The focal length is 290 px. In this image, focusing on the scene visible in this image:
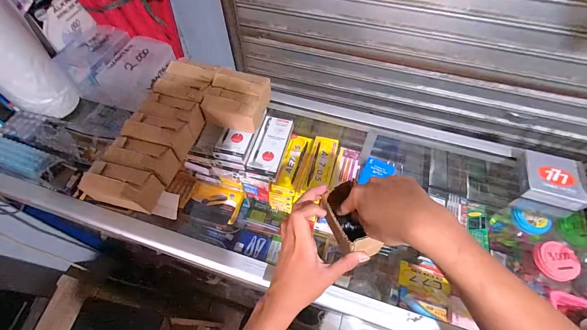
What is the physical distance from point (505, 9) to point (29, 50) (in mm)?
966

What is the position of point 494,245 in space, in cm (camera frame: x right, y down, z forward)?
(46.4, 18.5, 66.8)

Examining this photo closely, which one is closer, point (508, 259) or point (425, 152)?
point (508, 259)

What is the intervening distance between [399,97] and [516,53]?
306 mm

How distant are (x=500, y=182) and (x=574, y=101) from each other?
13.09 inches

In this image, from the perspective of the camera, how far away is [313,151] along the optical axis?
675 mm

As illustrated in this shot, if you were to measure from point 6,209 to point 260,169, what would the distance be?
1.905 ft

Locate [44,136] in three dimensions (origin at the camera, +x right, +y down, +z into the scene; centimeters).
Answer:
(-42.7, -4.8, 49.6)

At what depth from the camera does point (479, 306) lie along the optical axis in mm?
260

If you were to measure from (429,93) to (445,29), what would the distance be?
0.212 m

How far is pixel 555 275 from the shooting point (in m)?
0.531

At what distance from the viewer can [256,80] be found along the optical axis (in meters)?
0.553

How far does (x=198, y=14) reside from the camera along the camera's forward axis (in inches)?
40.39

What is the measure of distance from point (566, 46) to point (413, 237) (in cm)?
74.8

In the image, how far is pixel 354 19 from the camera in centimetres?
77.3

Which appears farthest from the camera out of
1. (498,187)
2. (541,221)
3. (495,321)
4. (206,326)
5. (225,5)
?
(206,326)

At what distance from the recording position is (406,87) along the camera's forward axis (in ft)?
2.944

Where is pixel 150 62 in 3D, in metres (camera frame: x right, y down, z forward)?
(-0.275, -0.198, 0.556)

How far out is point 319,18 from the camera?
2.704 feet

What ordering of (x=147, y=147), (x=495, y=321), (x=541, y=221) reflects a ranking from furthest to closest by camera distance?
(x=541, y=221), (x=147, y=147), (x=495, y=321)

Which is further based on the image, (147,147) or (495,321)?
(147,147)

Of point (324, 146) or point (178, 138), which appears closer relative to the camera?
point (178, 138)

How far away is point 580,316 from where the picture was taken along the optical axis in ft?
1.828
